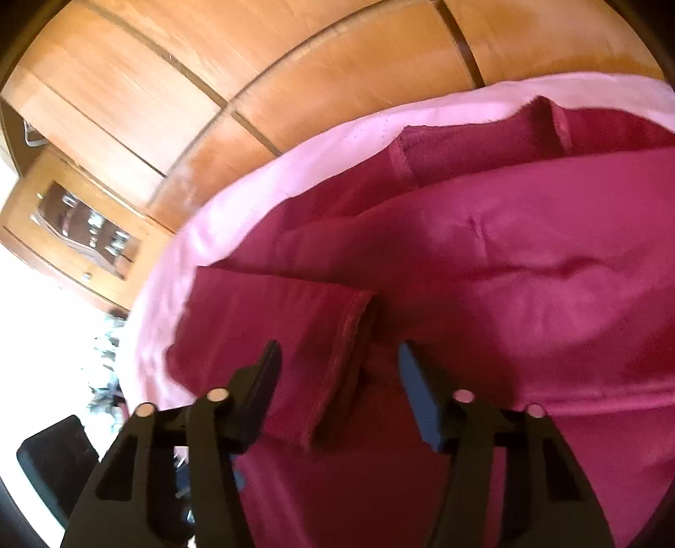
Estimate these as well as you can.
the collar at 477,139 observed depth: 15.5 centimeters.
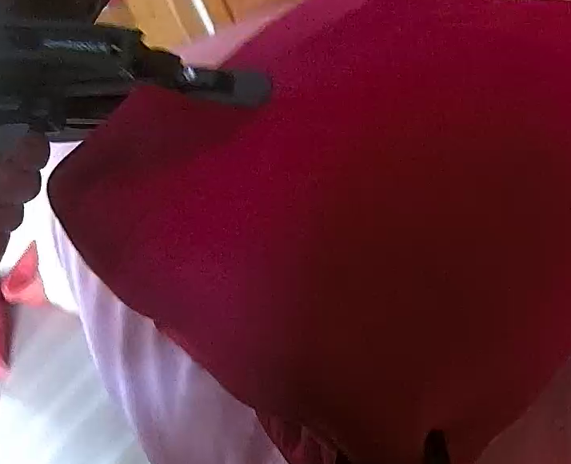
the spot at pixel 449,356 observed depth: 12.8 centimeters.
